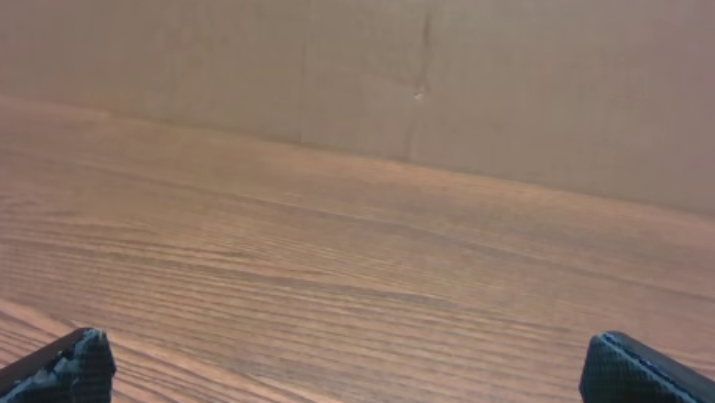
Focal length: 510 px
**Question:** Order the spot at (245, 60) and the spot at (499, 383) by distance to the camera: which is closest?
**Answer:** The spot at (499, 383).

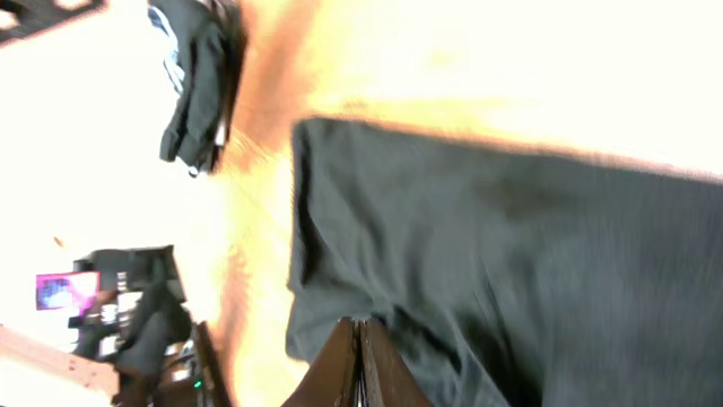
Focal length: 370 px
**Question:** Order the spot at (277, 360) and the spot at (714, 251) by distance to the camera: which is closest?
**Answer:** The spot at (714, 251).

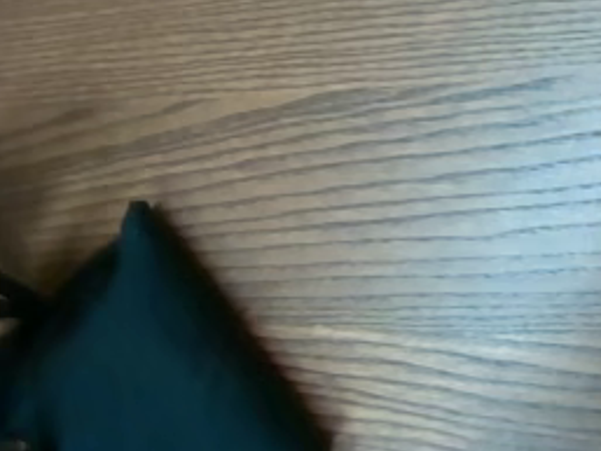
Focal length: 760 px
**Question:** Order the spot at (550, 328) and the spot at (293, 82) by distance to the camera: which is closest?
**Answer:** The spot at (550, 328).

